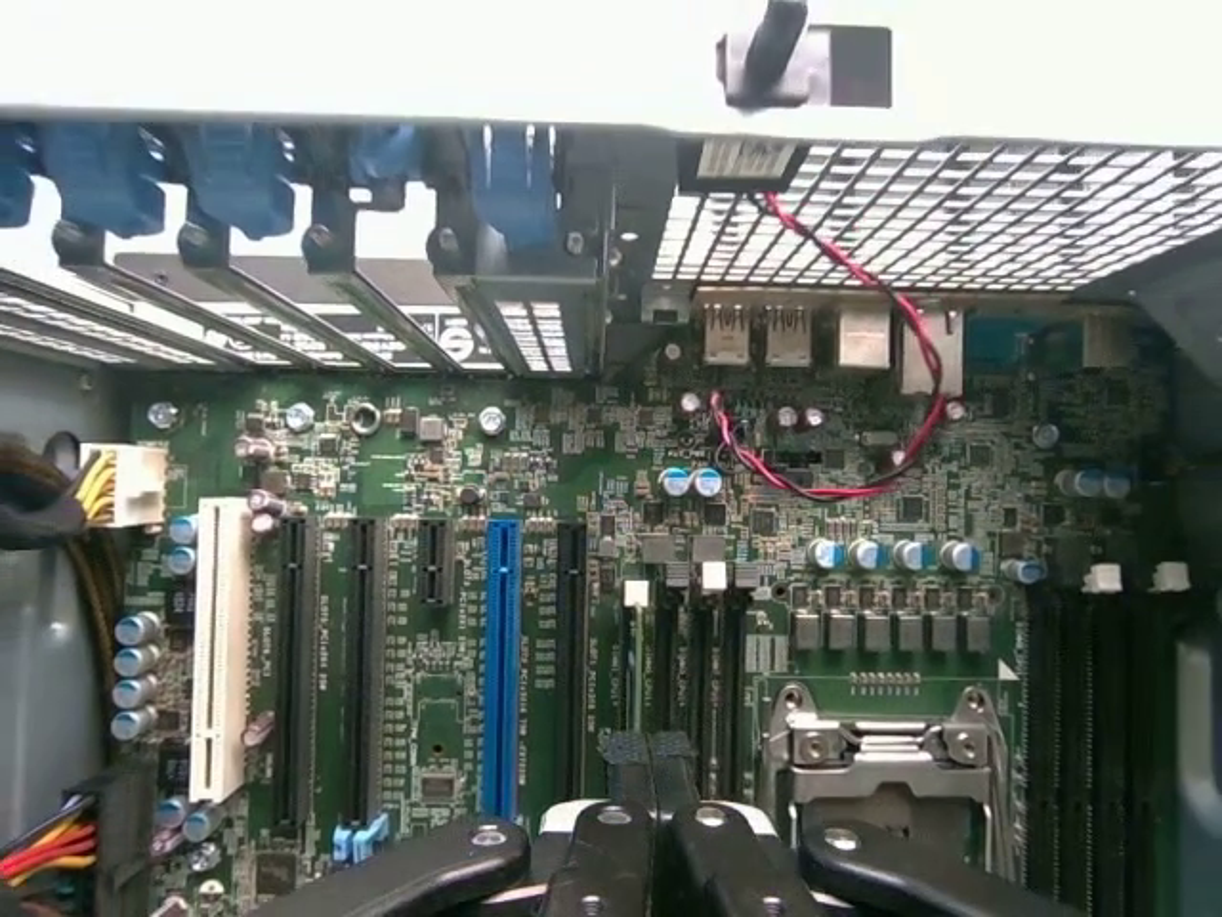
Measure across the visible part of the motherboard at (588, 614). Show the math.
True size ≈ 28.5 cm
Opposite edges: (160, 619), (1099, 610)
Apparent size = √((1099 − 160)² + (619 − 610)²) = 939 px
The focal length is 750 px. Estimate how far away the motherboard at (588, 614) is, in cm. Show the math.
Depth = focal length × true size / apparent size = 750 × 28.5 / 939 = 22.8 cm
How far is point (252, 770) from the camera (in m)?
0.227
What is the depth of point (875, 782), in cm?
22.2
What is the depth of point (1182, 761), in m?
0.231
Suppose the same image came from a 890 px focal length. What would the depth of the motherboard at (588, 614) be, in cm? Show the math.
Depth = focal length × true size / apparent size = 890 × 28.5 / 939 = 27.0 cm
